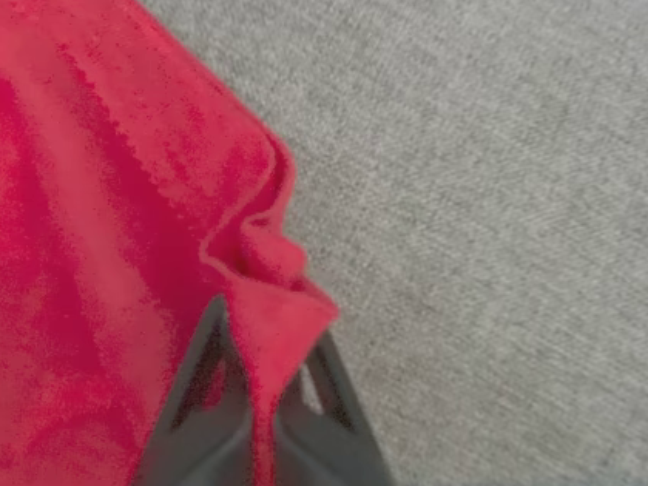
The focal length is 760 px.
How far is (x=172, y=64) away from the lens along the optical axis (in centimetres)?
12.1

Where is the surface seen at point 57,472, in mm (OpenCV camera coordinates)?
(-41, 36, 113)

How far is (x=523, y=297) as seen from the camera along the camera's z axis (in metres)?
0.142

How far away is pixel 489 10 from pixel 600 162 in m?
0.036

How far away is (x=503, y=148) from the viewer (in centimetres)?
14.4

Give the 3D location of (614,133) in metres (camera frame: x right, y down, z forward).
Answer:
(0.055, -0.021, 0.151)

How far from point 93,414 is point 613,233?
0.099 m

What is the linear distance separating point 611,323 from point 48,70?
109mm

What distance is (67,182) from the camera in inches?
4.51

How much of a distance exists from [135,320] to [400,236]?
0.050m

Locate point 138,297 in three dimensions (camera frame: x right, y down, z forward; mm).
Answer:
(-29, 8, 115)

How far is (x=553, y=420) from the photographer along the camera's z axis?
0.462ft

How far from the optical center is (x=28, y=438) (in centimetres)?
11.3

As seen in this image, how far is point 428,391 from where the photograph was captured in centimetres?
13.5

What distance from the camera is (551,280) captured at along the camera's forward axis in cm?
14.4

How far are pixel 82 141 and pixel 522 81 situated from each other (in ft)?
0.270

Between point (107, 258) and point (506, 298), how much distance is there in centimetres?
7.1

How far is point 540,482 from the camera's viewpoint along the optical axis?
13.9 centimetres
